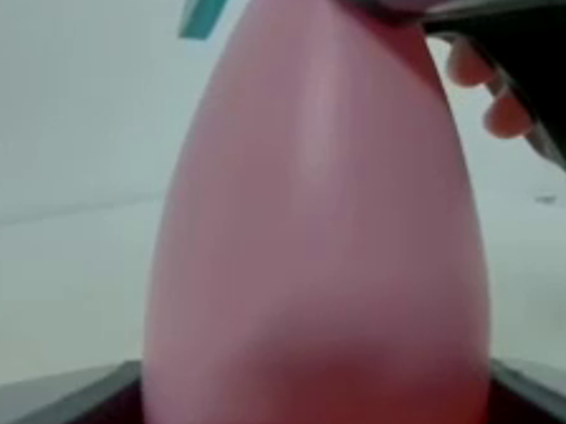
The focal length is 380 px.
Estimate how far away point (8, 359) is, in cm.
14.4
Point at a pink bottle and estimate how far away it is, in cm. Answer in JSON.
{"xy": [317, 311], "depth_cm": 6.7}
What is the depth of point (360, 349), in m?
0.067
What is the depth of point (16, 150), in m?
0.288
